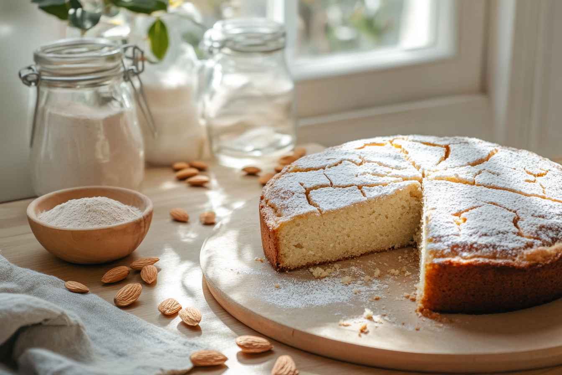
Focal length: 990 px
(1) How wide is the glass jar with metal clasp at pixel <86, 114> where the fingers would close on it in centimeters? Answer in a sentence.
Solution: A gripper closing on the glass jar with metal clasp at pixel <86, 114> needs an opening of about 10.5 cm.
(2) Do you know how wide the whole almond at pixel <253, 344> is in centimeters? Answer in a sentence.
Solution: The width across the whole almond at pixel <253, 344> works out to 1.2 cm.
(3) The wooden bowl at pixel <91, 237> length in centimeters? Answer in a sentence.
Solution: Along its longest axis, the wooden bowl at pixel <91, 237> measures 9.5 cm.
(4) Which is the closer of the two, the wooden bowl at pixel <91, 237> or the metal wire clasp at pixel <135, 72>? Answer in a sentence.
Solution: Looking at the wooden bowl at pixel <91, 237> and the metal wire clasp at pixel <135, 72>, what sits nearer the lens is the wooden bowl.
